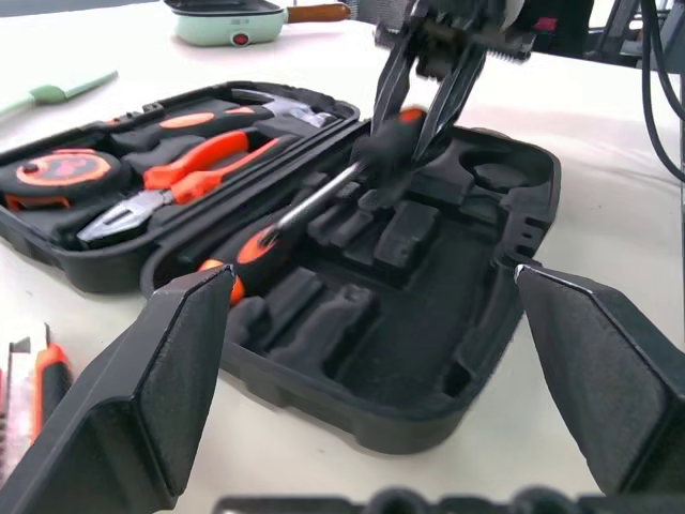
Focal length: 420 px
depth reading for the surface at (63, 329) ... 17 cm
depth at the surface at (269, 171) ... 24 cm
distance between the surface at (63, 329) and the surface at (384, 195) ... 16 cm
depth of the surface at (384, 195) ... 23 cm
